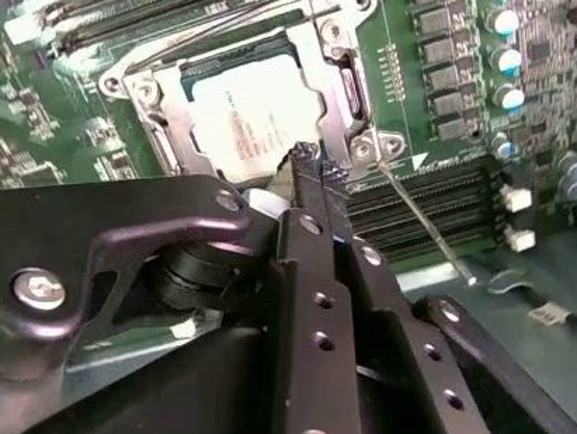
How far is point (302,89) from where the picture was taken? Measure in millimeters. 200 mm
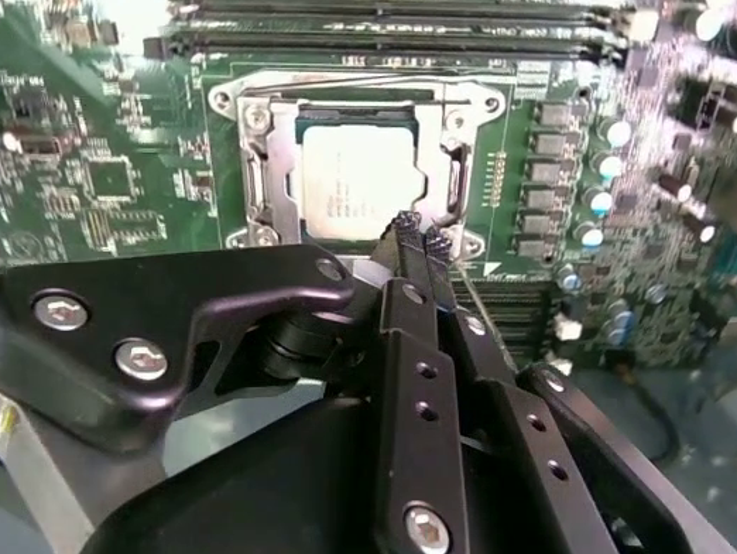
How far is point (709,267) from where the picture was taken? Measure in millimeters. 233 mm
